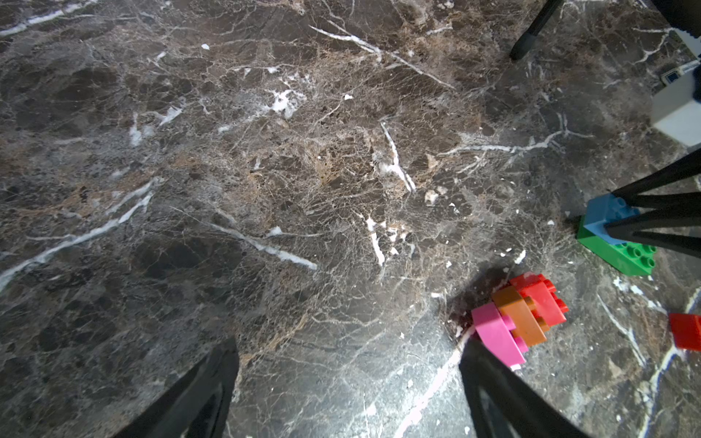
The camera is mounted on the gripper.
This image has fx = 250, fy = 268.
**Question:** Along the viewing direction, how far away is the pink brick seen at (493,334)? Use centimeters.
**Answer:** 18.2 cm

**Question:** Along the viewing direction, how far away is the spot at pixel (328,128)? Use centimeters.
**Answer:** 22.9 cm

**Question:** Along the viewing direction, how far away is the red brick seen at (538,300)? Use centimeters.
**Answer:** 19.3 cm

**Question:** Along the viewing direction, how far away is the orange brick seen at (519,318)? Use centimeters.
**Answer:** 18.5 cm

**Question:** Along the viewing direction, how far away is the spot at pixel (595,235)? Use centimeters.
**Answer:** 24.0 cm

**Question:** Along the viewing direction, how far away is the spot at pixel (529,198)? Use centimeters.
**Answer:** 25.9 cm

